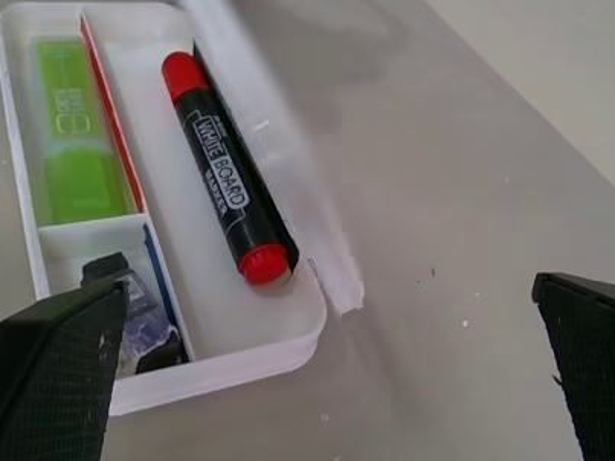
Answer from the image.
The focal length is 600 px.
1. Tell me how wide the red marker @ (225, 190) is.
Probably around 2.0 cm.
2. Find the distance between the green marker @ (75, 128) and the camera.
Approximately 23.6 cm.
